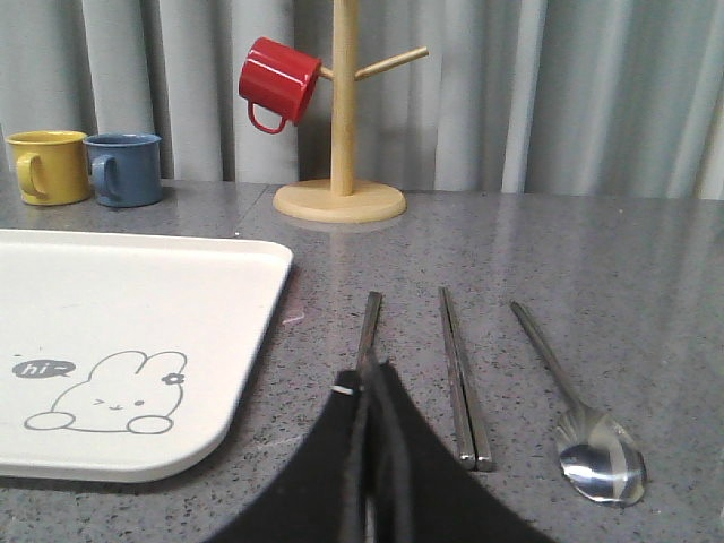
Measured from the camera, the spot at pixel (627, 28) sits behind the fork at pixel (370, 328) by 281 millimetres.
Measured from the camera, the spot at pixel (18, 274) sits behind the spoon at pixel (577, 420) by 138 millimetres.
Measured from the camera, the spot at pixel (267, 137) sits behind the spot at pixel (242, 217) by 124 millimetres.
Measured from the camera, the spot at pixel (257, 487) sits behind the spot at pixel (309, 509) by 163 millimetres.
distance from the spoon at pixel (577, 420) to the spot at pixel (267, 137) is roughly 525 millimetres
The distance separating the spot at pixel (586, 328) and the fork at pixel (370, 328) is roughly 142 millimetres.
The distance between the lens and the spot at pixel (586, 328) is 367 millimetres.
